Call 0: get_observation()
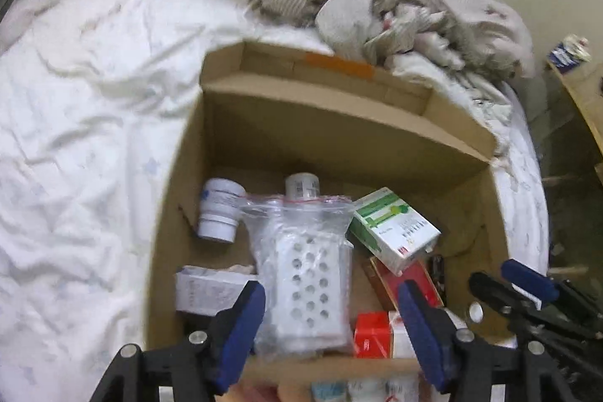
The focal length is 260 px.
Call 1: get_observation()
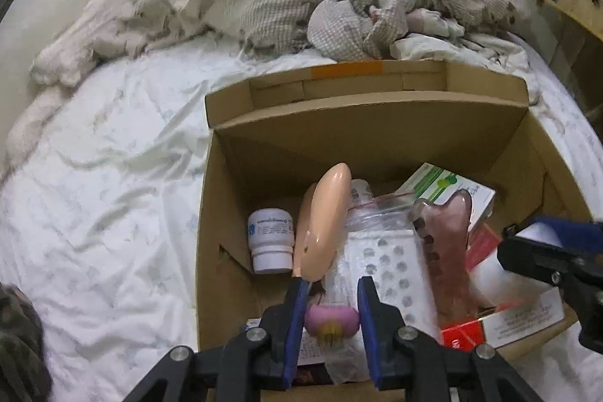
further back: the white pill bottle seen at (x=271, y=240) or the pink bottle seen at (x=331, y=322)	the white pill bottle
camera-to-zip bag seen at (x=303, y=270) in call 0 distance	0.19m
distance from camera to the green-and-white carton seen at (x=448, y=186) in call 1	0.21m
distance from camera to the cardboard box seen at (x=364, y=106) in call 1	0.17m
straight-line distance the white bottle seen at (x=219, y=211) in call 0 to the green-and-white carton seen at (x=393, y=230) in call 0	0.15m
